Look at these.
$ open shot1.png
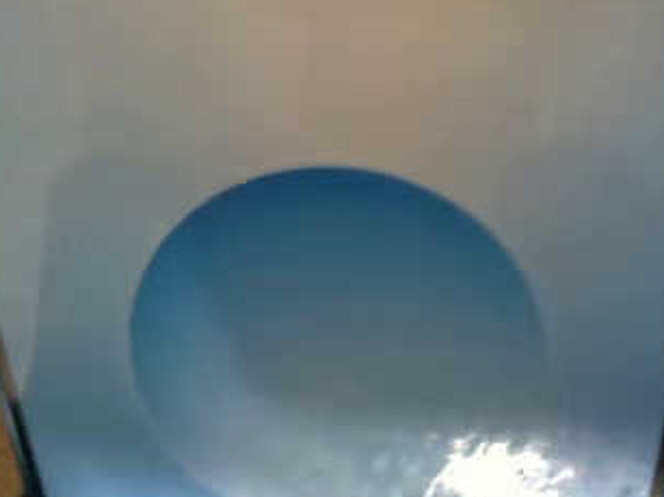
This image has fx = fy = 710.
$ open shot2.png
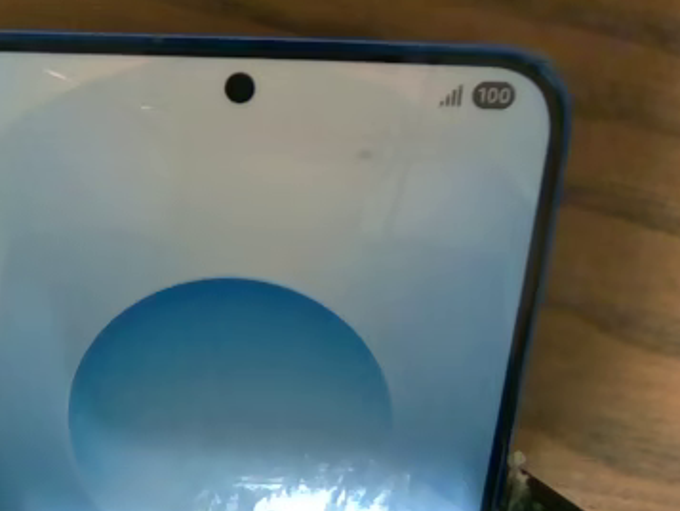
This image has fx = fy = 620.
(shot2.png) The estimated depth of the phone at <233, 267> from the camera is 0.080 metres.
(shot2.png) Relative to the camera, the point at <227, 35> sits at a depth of 0.077 metres.
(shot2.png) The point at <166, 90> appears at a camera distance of 0.073 metres.
